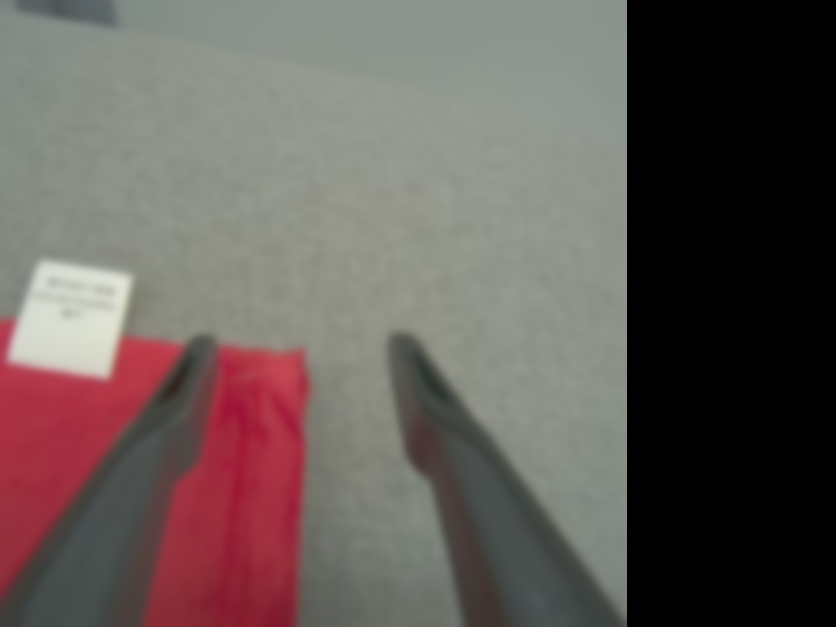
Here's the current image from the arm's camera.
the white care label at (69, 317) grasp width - 2.8 centimeters.
